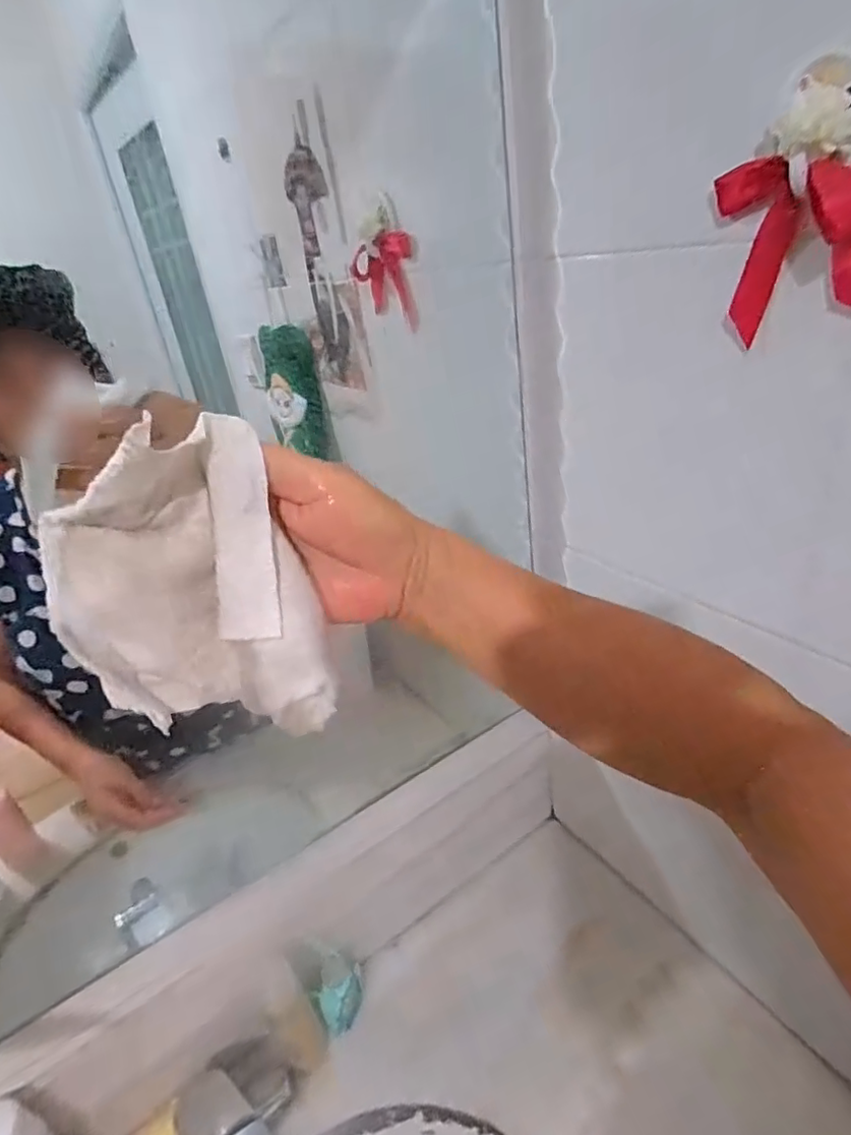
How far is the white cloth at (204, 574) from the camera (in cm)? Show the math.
Edges: (149, 418), (151, 721)
Actual size ~ 14.4 cm
Size in the image = sqrt((151 - 149)**2 + (721 - 418)**2) = 303 px
Focal length ~ 590 px
Depth = focal length * actual size / size in the image = 590 * 14.4 / 303 = 28.0 cm
